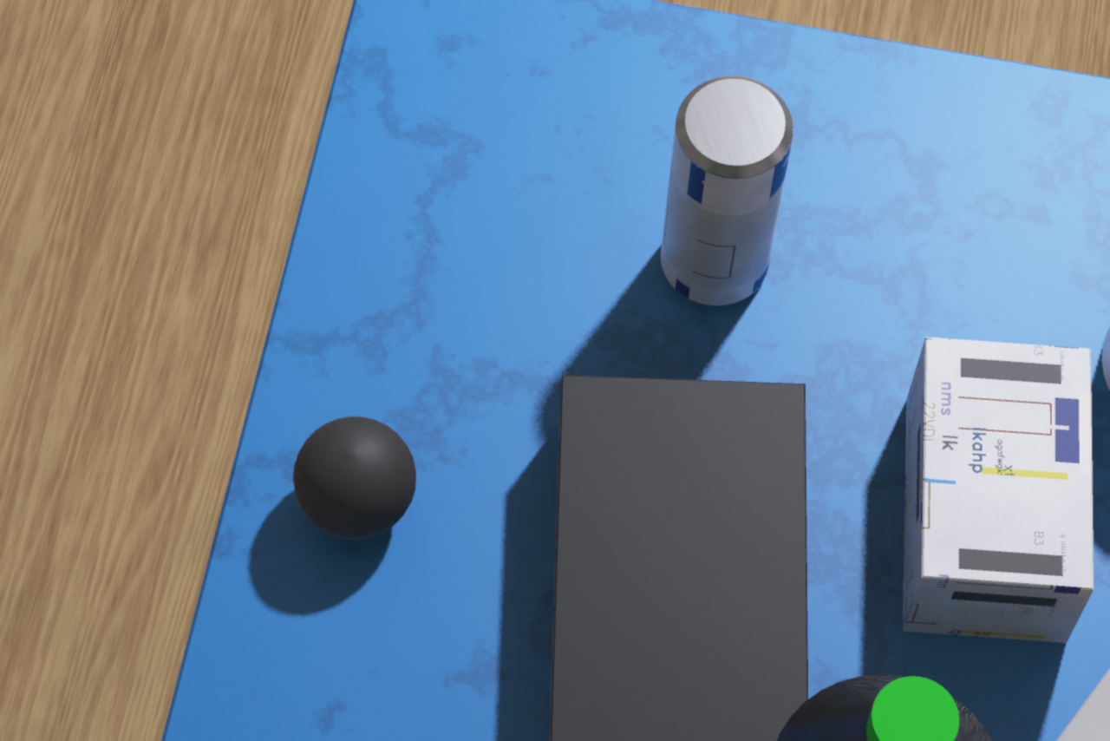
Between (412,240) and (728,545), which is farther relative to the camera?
(412,240)

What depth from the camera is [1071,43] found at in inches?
97.42

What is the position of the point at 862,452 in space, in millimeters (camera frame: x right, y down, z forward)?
(146, 39, 1382)

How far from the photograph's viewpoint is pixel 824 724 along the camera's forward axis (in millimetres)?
1050

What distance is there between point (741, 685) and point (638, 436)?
12.7 centimetres

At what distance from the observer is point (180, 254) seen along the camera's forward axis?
2369mm

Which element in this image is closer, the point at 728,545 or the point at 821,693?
the point at 821,693

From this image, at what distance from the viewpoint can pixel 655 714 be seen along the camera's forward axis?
1.266 m

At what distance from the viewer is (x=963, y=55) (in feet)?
4.853

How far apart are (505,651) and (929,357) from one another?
0.236 metres

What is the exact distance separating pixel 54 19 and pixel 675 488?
129.5 centimetres

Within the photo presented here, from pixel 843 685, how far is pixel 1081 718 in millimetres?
237

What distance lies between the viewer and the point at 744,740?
126.2 centimetres

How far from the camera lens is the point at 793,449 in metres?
1.323

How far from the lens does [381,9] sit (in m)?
1.484

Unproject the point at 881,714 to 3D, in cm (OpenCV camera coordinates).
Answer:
(11.2, 11.8, 99.7)

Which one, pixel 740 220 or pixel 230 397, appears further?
pixel 230 397

